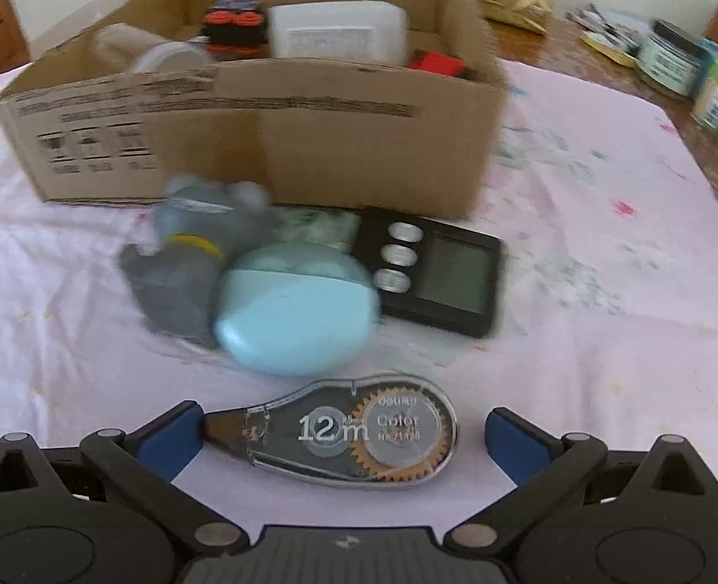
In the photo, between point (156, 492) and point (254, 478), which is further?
point (254, 478)

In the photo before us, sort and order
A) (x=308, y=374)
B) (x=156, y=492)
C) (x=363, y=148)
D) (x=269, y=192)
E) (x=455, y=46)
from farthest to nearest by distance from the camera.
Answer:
(x=455, y=46) → (x=269, y=192) → (x=363, y=148) → (x=308, y=374) → (x=156, y=492)

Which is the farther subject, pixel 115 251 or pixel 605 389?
pixel 115 251

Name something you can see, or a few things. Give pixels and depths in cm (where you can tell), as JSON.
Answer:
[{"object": "black digital timer", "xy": [437, 273], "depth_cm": 18.0}, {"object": "light blue oval case", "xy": [297, 316], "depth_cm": 14.7}, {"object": "grey plush toy", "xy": [192, 263], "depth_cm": 14.6}, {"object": "cardboard box", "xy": [256, 134], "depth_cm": 17.0}, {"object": "clear correction-tape dispenser", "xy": [355, 440]}]

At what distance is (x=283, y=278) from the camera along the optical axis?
152mm

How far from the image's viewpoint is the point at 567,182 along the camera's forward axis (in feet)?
0.78

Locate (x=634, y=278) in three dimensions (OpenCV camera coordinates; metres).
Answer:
(0.145, -0.008, 0.195)

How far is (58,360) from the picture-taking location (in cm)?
15.4

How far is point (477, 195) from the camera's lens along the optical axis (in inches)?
7.54

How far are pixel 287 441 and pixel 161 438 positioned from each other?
4.0 centimetres

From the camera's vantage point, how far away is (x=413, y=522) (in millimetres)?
126

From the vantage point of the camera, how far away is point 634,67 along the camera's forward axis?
0.39m

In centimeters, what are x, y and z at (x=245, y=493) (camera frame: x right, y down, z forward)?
(-3.7, 6.6, 12.8)

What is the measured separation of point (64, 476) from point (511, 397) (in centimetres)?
14.9

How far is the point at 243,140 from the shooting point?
17.2cm

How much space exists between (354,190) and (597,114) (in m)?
0.24

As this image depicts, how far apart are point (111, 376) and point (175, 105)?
0.376 feet

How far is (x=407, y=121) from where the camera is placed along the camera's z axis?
16.1 cm
